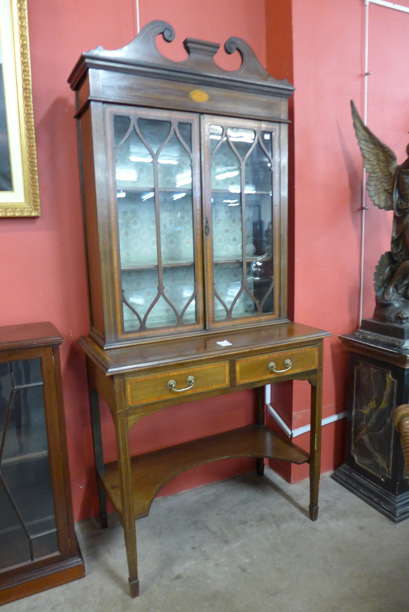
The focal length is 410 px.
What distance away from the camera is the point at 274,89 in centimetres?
180

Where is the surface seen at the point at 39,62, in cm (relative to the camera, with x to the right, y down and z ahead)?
(-69, -101, 168)

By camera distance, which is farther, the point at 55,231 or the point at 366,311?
the point at 366,311

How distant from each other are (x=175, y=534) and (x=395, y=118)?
2.55m

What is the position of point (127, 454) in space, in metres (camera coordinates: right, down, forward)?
(-0.29, 0.55, 1.50)

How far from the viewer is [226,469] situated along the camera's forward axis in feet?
7.75

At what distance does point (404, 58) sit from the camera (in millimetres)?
2336

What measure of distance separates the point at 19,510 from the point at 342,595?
1.29 metres

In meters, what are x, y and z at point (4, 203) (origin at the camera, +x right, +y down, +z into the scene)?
(-0.82, -0.42, 1.66)

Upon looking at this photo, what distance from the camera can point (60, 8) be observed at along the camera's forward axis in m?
1.70

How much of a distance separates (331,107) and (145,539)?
2.36m

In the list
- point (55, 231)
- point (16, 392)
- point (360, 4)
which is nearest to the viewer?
point (16, 392)

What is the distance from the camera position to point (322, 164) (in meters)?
2.15

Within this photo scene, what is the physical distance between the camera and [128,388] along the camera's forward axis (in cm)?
146

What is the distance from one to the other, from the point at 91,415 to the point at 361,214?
5.92 feet

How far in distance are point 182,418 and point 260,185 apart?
1258 mm

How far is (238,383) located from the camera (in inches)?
65.7

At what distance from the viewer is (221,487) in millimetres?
2277

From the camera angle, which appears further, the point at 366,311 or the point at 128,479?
the point at 366,311

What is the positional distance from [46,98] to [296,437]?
2073 mm

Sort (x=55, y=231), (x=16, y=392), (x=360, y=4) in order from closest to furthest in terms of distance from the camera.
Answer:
(x=16, y=392), (x=55, y=231), (x=360, y=4)

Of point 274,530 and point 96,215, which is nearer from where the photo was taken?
point 96,215

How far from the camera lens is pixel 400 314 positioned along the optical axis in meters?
2.00
